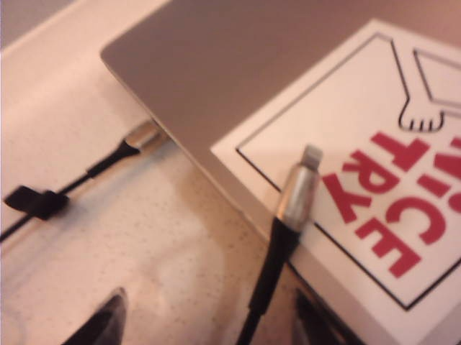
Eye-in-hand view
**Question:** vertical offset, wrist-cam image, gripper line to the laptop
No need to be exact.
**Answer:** 47 mm up.

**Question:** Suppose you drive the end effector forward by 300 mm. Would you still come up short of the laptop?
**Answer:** No.

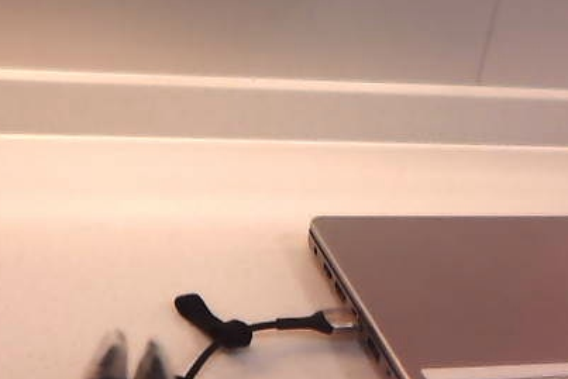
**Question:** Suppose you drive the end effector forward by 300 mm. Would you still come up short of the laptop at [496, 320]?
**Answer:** No.

